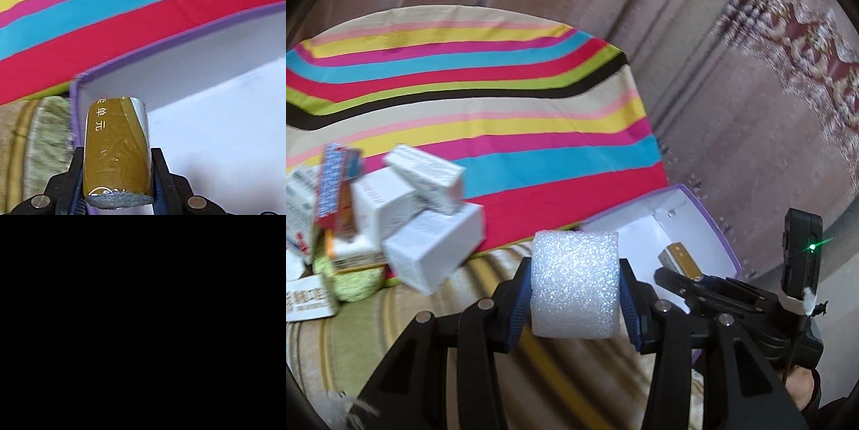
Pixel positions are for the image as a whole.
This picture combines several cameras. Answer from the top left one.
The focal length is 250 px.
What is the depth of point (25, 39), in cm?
27.7
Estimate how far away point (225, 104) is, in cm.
28.9
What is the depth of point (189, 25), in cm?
23.5
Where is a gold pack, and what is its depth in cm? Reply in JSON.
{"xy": [115, 145], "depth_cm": 9.5}
